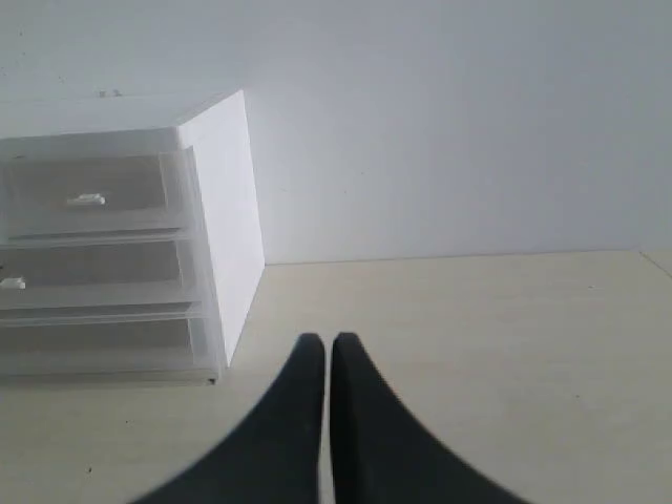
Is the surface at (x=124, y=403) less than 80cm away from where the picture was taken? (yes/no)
yes
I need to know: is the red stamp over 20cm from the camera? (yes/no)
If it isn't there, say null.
null
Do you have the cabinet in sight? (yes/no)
yes
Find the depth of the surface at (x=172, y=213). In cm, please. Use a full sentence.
The surface at (x=172, y=213) lies at roughly 43.4cm from the camera.
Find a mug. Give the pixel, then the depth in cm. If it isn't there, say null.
null
